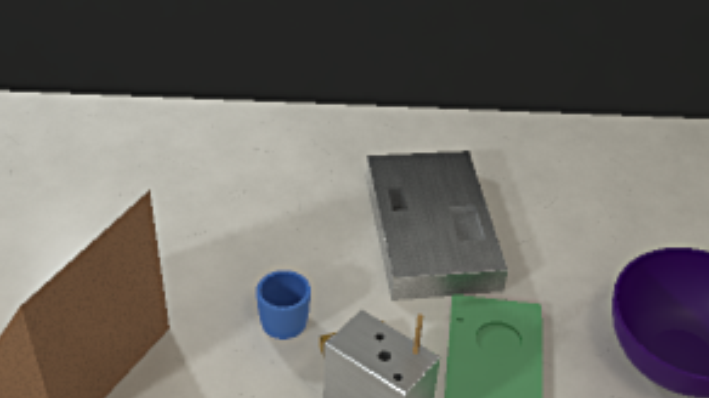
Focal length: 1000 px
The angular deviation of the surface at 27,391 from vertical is 0°.
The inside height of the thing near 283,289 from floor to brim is 0.037 metres.
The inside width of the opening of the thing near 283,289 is 0.036 metres.
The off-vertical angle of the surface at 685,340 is 89°.
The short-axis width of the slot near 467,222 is 0.024 metres.
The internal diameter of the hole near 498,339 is 0.038 metres.
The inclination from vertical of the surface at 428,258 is 90°.
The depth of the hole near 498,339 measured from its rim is 0.004 metres.
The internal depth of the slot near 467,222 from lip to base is 0.007 metres.
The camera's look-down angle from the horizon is 42°.
